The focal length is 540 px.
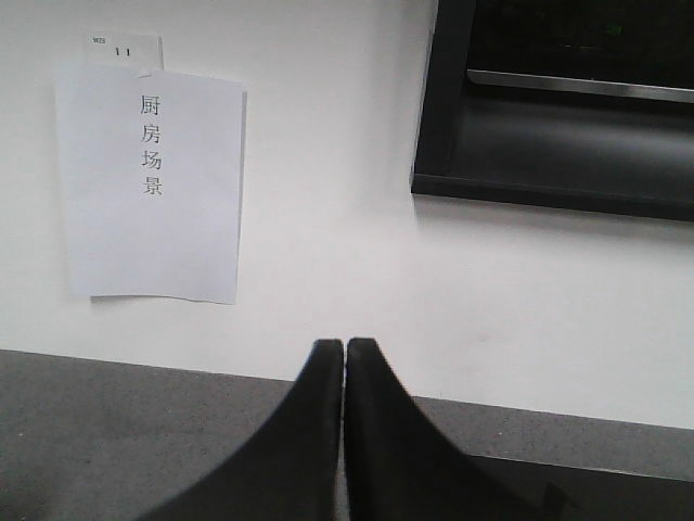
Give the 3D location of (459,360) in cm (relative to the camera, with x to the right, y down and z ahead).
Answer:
(13.9, 14.9, 73.2)

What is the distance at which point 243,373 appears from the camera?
764 millimetres

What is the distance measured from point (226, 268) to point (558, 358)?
45.1 cm

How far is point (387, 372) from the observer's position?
9.9 cm

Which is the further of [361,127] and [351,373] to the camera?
[361,127]

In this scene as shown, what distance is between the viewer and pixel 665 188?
592 millimetres

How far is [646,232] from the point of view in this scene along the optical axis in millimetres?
654

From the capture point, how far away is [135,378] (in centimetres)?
74.0

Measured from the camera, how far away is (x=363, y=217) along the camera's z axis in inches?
26.62

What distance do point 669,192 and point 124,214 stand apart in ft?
2.08

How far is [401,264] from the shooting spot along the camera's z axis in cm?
69.3

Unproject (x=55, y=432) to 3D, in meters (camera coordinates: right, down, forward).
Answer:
(-0.350, 0.212, 0.634)

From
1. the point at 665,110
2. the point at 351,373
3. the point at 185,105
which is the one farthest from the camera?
the point at 185,105

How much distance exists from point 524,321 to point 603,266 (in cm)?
11.7

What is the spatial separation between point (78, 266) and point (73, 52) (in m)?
0.26

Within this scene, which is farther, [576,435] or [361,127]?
[576,435]

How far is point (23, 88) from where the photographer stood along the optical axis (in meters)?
0.64

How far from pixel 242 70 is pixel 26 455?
1.608 feet

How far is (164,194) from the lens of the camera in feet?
2.20

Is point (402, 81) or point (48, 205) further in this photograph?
point (48, 205)

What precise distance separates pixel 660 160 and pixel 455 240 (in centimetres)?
23.5

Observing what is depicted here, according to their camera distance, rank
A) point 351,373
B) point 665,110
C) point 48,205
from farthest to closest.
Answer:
point 48,205 > point 665,110 > point 351,373

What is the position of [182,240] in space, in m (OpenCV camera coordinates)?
(-0.222, -0.012, 0.695)
